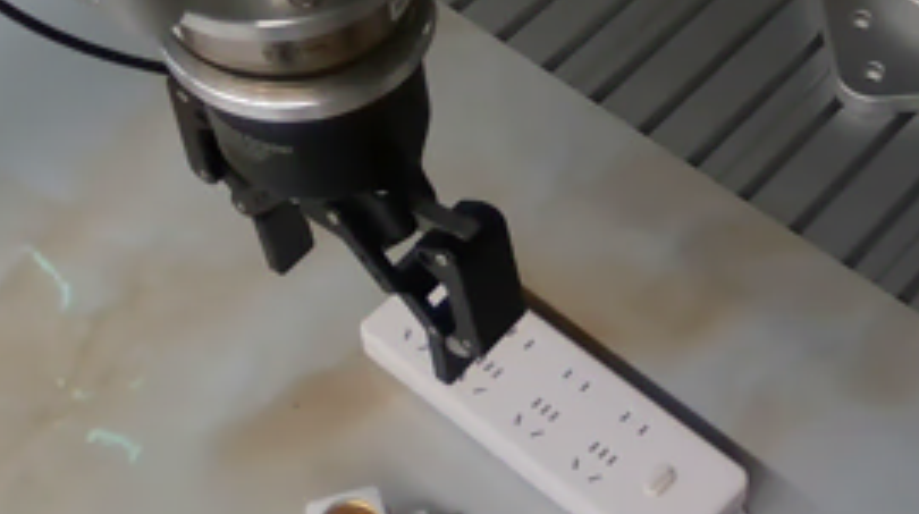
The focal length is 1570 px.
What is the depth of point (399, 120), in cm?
52.5
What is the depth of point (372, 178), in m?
0.533
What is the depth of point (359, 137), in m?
0.515
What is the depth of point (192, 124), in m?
0.595
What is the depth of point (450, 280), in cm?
55.2
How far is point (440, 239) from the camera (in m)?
0.537
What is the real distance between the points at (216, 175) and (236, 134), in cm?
11.0
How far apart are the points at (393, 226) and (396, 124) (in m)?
0.043
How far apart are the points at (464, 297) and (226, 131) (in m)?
0.097
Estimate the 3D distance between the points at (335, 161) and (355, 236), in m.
0.048
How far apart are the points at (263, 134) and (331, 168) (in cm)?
2.5
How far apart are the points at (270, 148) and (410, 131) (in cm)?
4.8
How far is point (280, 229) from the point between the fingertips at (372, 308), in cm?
4.8
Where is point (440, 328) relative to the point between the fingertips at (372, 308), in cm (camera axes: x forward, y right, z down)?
-6.0, 3.7, 1.3
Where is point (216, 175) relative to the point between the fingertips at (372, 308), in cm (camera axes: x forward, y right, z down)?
-3.0, -5.6, -4.9
